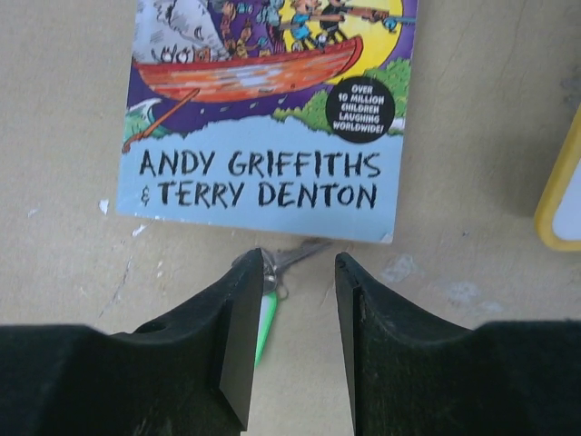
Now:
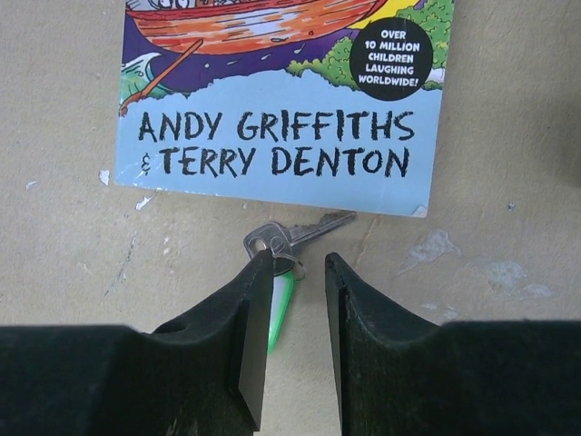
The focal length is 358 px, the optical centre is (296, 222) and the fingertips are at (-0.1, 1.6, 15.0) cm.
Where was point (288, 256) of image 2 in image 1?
[271, 279]
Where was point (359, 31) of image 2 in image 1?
[333, 86]
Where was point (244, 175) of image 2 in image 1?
[234, 206]
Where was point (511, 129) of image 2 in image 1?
[463, 167]
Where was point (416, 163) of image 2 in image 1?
[382, 196]
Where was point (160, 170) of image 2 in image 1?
[158, 201]
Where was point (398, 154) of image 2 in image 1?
[367, 189]
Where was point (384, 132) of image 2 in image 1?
[355, 170]
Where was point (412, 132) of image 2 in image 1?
[379, 170]
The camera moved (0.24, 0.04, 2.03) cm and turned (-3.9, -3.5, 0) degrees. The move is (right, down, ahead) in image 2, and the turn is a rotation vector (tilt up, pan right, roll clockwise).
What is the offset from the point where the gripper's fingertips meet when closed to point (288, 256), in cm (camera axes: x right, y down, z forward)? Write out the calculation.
In image 1: (271, 279)
Lens distortion: small
Without the rotation = (271, 279) rotated by (3.9, 3.5, 0) degrees = (293, 254)
Disparity in x = 293 - 288 = 5 px, too small to triangulate
Estimated depth: about 16.7 cm
Right of the camera = (x - centre x) * depth / focal length = (288 - 296) * 16.7 / 358 = -0.4 cm
Down from the camera = (y - centre y) * depth / focal length = (256 - 222) * 16.7 / 358 = 1.6 cm
Offset = (right, down, depth) - fingertips = (-0.4, 1.6, 16.7) - (-0.1, 1.6, 15.0) = (-0.3, 0.0, 1.7) cm
Between the fingers? maybe
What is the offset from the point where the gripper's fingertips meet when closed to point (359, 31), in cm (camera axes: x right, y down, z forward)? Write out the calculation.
In image 1: (333, 86)
Lens distortion: small
Without the rotation = (333, 86) rotated by (3.9, 3.5, 0) degrees = (357, 56)
Disparity in y = 56 - 31 = 25 px
Pixels from centre = 56 - 222 = -166 px
Depth = (focal length * move down - pixels from centre * move ahead) / disparity = (358 * 0.04 - (-166) * 2.03) / 25 = (14.32 - (-336.98)) / 25 = 351.3 / 25 = 14.1 cm
Right of the camera = (x - centre x) * depth / focal length = (359 - 296) * 14.1 / 358 = 2.5 cm
Down from the camera = (y - centre y) * depth / focal length = (31 - 222) * 14.1 / 358 = -7.5 cm
Offset = (right, down, depth) - fingertips = (2.5, -7.5, 14.1) - (-0.1, 1.6, 15.0) = (2.6, -9.1, -0.9) cm
Between the fingers? no
